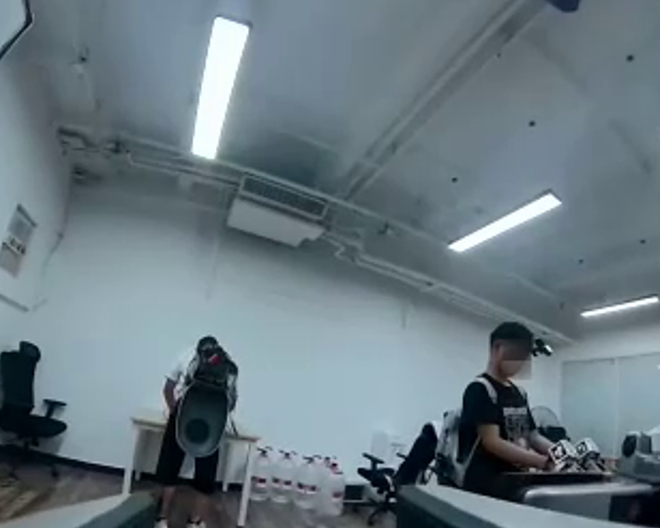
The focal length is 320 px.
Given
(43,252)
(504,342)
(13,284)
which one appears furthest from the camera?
(43,252)

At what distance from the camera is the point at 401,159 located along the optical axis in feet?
12.097

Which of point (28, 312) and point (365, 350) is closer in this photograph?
point (28, 312)

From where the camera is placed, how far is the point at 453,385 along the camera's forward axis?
480.3cm

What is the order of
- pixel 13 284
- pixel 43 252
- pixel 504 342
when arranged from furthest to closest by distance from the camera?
pixel 43 252 → pixel 13 284 → pixel 504 342

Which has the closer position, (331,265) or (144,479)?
(144,479)

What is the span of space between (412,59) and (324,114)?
0.931 metres

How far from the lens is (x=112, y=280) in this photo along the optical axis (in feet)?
10.312

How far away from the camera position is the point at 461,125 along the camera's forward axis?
316.4 cm

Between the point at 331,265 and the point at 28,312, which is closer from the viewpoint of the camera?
the point at 28,312

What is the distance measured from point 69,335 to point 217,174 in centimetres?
237.8

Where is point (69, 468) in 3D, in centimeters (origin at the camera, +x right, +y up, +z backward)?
(-258.7, -195.5, -215.8)

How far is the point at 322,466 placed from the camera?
301.7 centimetres

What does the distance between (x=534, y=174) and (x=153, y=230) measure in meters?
4.466

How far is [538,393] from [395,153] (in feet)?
16.684

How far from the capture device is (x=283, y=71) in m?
2.627

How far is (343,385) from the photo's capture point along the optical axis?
3.965 meters

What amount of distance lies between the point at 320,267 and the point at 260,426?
2.188 metres

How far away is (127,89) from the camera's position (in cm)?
246.2

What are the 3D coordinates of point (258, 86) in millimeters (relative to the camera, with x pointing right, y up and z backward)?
(-585, 1584, -2750)

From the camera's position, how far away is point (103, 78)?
229.8 centimetres

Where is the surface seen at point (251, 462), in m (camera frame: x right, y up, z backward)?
(-0.622, -1.633, -2.286)

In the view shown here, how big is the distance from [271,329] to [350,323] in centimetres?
111.3
